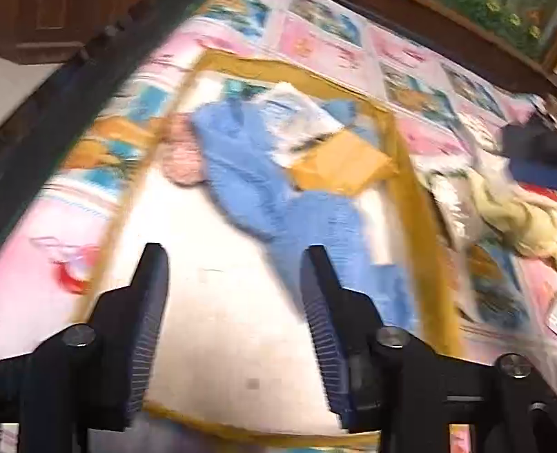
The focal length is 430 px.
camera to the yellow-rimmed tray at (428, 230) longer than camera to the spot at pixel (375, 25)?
nope
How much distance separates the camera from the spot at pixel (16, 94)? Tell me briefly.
Roughly 124.0 centimeters.
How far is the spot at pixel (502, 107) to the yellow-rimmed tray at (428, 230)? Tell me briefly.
It's about 56.6 centimeters.
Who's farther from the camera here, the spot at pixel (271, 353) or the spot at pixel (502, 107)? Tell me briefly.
The spot at pixel (502, 107) is more distant.
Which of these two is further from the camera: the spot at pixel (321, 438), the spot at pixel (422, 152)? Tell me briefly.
the spot at pixel (422, 152)
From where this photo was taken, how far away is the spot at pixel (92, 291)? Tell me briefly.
That's 20.0 centimeters.
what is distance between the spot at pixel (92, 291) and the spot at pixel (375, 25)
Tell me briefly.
roughly 69.2 centimeters
